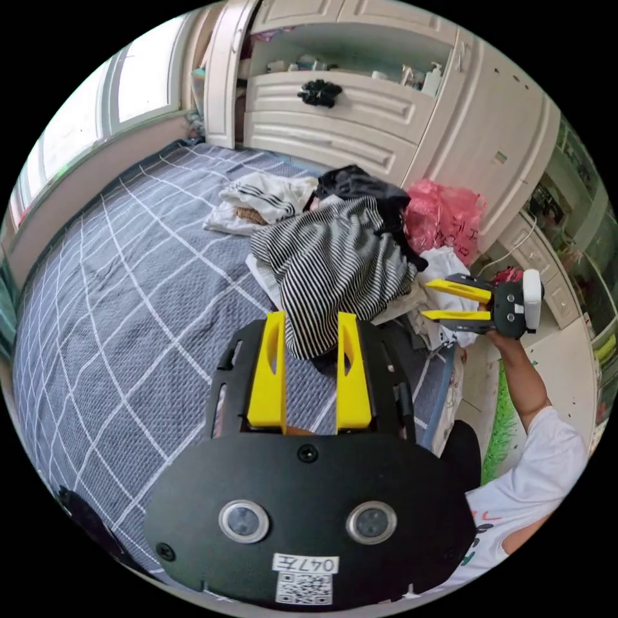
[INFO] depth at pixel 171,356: 26.7 centimetres.
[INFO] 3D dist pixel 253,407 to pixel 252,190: 49.4 centimetres.
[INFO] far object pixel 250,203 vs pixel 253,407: Pixel 250,203.
